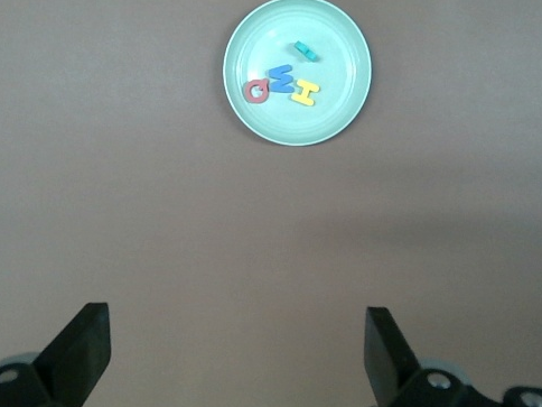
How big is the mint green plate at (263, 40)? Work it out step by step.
Physical size ≈ 20.0 cm
Edge pixels: (273, 141), (320, 0)
Size in pixels = √((320 - 273)² + (141 - 0)²) = 149 px
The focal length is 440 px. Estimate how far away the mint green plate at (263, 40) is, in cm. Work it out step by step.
Depth = focal length × physical size / size in pixels = 440 × 20.0 / 149 = 59.1 cm
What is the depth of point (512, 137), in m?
0.619
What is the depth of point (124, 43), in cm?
60.9
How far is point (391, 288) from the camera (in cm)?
64.7
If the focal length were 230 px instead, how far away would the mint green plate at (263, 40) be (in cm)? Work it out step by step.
Depth = focal length × physical size / size in pixels = 230 × 20.0 / 149 = 30.9 cm
